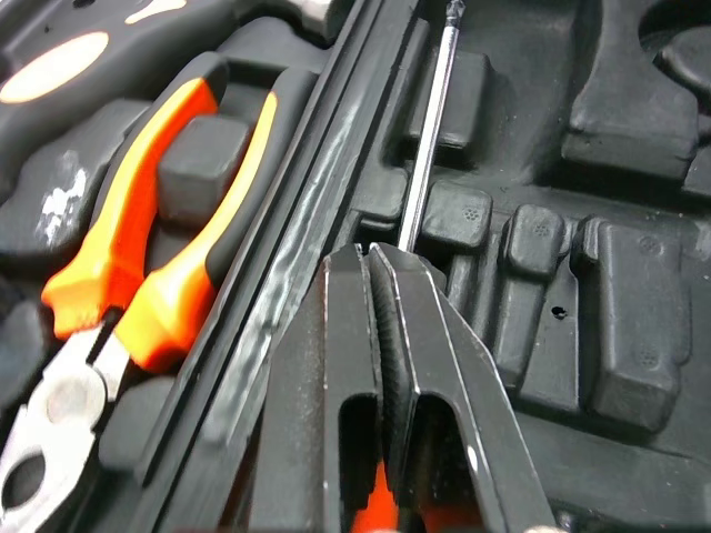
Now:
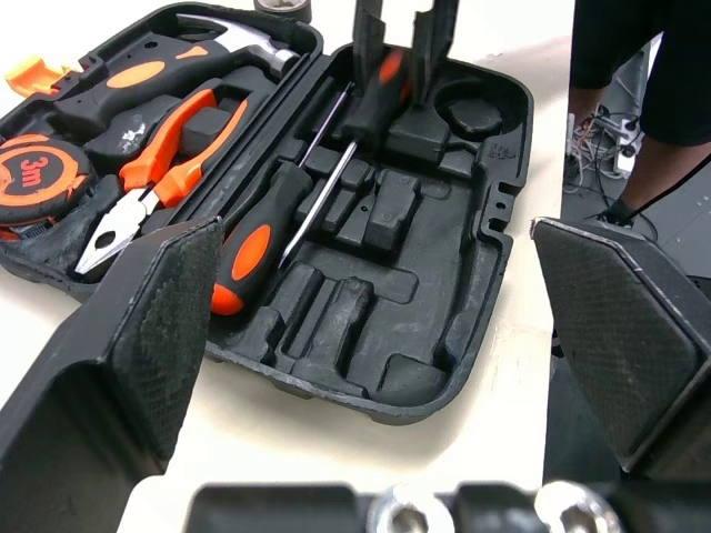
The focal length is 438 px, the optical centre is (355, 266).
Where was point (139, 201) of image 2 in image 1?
[89, 365]
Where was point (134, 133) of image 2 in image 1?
[67, 196]
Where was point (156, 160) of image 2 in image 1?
[113, 258]
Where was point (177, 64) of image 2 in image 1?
[131, 35]
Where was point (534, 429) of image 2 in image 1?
out of view
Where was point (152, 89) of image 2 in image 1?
[92, 92]
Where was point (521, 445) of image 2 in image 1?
out of view
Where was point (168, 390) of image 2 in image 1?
on the gripper
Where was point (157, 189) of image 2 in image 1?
[123, 332]
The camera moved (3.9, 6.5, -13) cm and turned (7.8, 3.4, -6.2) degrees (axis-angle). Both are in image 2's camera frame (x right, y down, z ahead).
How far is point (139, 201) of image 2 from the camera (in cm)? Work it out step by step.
Match in image 1: (89, 365)
Lens distortion: small
With the camera's turn undone = (89, 365) rotated by (-7.8, -3.4, 6.2) degrees = (28, 402)
Disparity in y = 402 - 201 = 201 px
Pixels from centre = 402 - 266 = 136 px
Depth = (focal length * move down - pixels from centre * move ahead) / disparity = (438 * 6.5 - 136 * (-13)) / 201 = (2847 - (-1768)) / 201 = 4615 / 201 = 23.0 cm
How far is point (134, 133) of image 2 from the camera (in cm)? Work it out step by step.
Match in image 1: (67, 196)
Lens distortion: small
With the camera's turn undone = (67, 196) rotated by (-7.8, -3.4, 6.2) degrees = (40, 222)
Disparity in x = 40 - 134 = -94 px
Pixels from centre = 40 - 355 = -315 px
Depth = (focal length * move right - pixels from centre * move ahead) / disparity = (438 * 3.9 - (-315) * (-13)) / (-94) = (1708.2 - 4095) / (-94) = -2386.8 / (-94) = 25.4 cm
